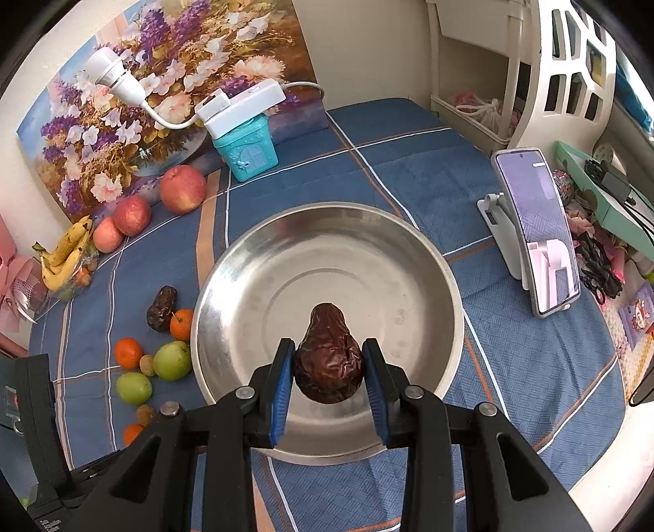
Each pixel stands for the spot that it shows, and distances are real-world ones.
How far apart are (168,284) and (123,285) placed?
0.117 m

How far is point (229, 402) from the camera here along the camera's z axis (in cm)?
7.1

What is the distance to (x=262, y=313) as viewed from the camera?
23.6cm

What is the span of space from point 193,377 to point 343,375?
19.4cm

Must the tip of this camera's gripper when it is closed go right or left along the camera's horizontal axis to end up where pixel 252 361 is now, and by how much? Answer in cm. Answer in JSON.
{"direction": "left", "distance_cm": 6.8}

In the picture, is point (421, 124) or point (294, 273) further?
point (421, 124)

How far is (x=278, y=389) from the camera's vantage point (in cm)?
8.0

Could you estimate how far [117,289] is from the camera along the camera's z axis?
0.980 ft

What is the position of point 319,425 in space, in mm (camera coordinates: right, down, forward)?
(-5, 114, 175)

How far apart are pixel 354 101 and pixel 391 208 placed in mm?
327

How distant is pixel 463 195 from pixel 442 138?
0.141 meters

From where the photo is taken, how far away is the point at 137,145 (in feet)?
0.964

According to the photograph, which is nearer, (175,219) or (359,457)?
(359,457)

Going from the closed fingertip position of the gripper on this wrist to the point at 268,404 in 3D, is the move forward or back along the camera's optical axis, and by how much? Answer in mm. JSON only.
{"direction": "back", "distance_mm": 57}

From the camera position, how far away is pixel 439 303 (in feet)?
0.617

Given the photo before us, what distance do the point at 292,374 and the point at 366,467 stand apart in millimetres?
123

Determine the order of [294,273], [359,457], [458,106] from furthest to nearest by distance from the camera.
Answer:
[458,106] > [294,273] > [359,457]

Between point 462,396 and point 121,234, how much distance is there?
561 mm

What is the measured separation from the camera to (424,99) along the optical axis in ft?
1.377

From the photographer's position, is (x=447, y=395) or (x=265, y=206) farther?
(x=265, y=206)

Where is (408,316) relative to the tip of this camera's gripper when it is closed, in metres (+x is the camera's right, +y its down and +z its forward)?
(0.070, -0.007, 0.077)

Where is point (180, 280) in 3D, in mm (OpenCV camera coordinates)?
(-179, 0, 272)

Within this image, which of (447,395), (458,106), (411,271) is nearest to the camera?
(447,395)

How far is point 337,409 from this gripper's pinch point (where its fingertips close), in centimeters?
8.4

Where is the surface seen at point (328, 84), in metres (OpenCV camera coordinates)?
(0.005, -0.382, 0.379)

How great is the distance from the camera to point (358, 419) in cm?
17.2

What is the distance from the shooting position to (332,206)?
0.791 feet
